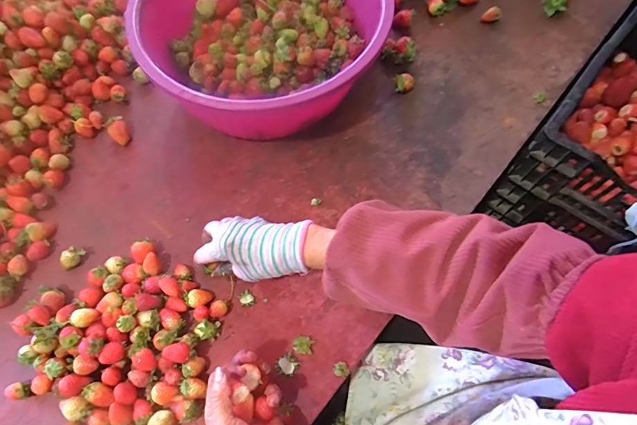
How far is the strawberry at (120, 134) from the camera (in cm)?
56.3
